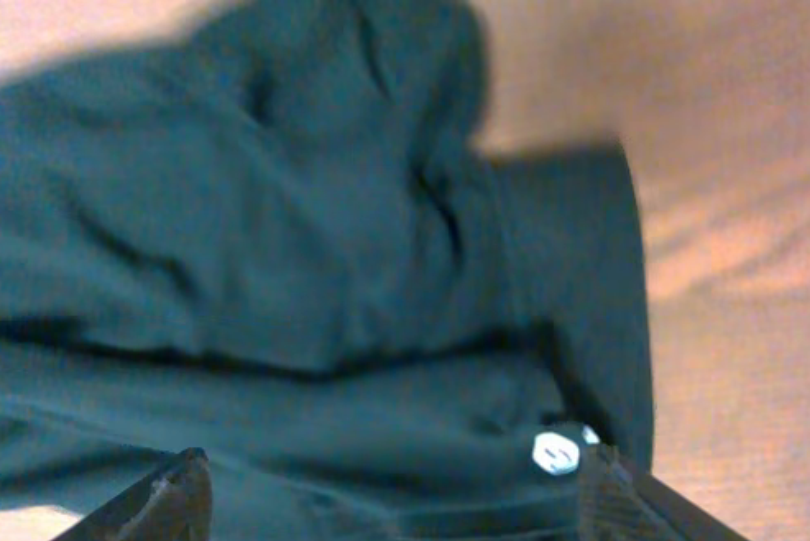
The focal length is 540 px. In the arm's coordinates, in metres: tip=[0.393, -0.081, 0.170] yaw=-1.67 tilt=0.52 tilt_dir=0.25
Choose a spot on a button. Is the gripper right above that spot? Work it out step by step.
Button: at (554, 454)
Where the gripper would land: (460, 381)
Gap right in the picture ~ 0.046 m
Gap up in the picture ~ -0.034 m
Picture right, in the arm's axes = (cos(yaw), sin(yaw)) = (cos(-1.67), sin(-1.67)) = (-0.099, -0.995)
Picture up, in the arm's axes = (-sin(yaw), cos(yaw)) = (0.995, -0.099)
Move = gap right * picture right + gap up * picture up = 0.046 * (-0.099, -0.995) + (-0.034) * (0.995, -0.099) = (-0.038, -0.042) m
New position = tip + move = (0.393, -0.081) + (-0.038, -0.042) = (0.355, -0.123) m
Length of the move = sqrt((-0.038)**2 + (-0.042)**2) = 0.057 m
Lined up (within 0.02 m)? 0.057 >= 0.02, so no
